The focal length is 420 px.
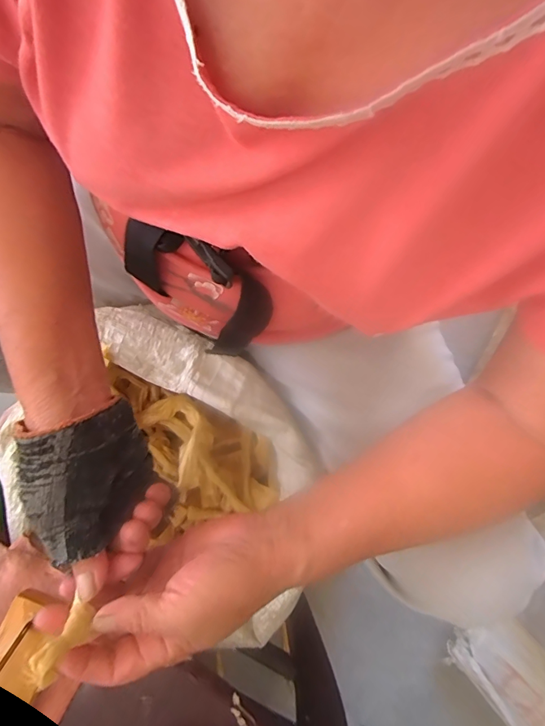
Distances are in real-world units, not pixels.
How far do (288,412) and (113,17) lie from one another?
0.330 m

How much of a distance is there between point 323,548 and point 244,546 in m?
0.049

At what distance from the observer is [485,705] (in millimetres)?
695

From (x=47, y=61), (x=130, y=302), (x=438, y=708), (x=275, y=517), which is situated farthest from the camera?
(x=438, y=708)

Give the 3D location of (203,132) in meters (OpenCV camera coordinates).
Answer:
(-0.030, -0.101, 0.183)

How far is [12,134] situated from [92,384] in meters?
0.165

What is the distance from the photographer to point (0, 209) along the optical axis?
0.260m

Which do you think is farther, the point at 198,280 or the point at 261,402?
the point at 261,402

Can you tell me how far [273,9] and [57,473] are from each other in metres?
0.250

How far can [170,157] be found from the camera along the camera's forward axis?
0.193 m

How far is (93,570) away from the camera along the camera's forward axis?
0.252 m

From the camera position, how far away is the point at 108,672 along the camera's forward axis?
0.805 ft

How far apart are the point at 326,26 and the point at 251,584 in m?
0.268

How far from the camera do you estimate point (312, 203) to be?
19.0 cm

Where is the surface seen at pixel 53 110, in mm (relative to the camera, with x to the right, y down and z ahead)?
(-106, -122, 202)

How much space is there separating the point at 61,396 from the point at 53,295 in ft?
0.219

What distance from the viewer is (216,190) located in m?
0.200

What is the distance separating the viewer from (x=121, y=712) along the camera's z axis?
0.341 metres

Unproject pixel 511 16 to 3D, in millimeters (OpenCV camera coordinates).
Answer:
(70, -101, 122)

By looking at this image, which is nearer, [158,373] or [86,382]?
[86,382]

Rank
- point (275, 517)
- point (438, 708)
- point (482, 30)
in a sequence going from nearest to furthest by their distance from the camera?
point (482, 30), point (275, 517), point (438, 708)

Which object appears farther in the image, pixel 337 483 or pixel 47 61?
pixel 337 483

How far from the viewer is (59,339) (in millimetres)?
272
